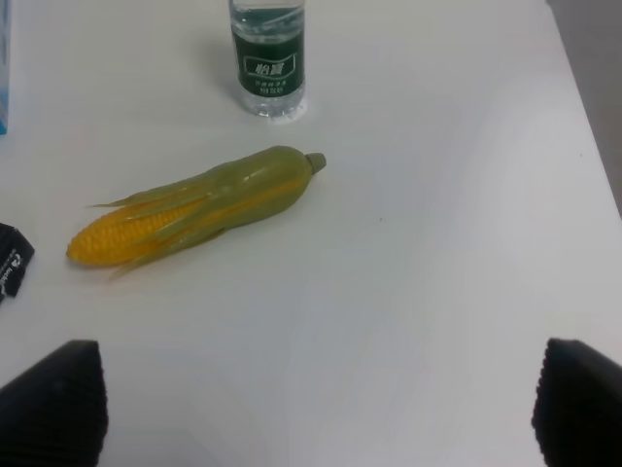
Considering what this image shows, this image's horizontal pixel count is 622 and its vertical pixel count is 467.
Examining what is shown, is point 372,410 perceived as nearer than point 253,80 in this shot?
Yes

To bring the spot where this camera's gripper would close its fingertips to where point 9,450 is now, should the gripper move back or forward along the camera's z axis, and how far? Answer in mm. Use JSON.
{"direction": "back", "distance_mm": 36}

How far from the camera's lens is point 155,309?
416 mm

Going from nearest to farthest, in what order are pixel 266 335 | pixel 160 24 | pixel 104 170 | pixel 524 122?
pixel 266 335 < pixel 104 170 < pixel 524 122 < pixel 160 24

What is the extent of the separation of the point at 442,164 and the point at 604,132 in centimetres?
18.1

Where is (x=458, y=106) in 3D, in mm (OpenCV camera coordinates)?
(133, -117, 548)

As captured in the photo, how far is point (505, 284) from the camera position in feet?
1.430

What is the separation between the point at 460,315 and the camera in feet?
1.375

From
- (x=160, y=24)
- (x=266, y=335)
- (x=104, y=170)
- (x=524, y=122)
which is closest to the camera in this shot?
(x=266, y=335)

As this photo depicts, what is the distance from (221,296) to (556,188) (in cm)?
28.7

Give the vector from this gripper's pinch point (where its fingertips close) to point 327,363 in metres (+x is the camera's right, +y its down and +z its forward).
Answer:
(0.007, 0.057, 0.275)

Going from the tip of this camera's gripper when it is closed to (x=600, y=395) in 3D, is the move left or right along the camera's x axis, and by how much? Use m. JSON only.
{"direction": "right", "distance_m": 0.045}

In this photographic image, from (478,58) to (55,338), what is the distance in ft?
1.491

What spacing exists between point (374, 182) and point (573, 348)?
1.263 feet

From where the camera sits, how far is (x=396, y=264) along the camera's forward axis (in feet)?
1.456

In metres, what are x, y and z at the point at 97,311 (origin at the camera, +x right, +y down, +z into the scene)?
(-0.150, 0.054, 0.414)

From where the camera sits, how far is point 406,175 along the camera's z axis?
1.628 feet

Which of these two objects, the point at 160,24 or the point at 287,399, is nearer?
the point at 287,399

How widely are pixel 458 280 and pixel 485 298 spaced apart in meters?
0.023

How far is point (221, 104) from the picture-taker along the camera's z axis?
1.773 feet

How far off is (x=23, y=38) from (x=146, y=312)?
0.344 meters

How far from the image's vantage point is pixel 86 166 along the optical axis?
1.611 ft

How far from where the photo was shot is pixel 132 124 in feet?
1.713

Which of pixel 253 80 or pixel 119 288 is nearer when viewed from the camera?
pixel 119 288

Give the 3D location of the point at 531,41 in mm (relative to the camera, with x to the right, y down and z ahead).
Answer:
(221, -195, 608)

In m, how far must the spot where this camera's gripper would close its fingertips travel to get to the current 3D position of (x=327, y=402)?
0.271

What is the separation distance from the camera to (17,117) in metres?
0.523
